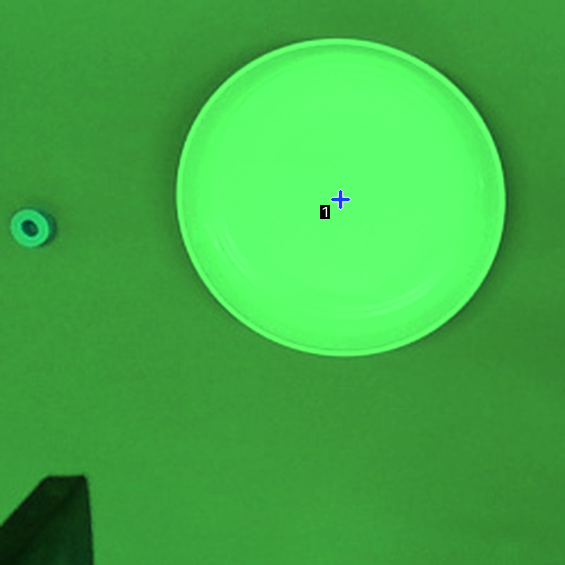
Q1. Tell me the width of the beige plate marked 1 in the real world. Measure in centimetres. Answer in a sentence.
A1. The beige plate marked 1 measures 20.1 cm across.

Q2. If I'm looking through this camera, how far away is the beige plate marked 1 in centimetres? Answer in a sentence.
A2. The camera sees the beige plate marked 1 at a depth of 55.4 cm.

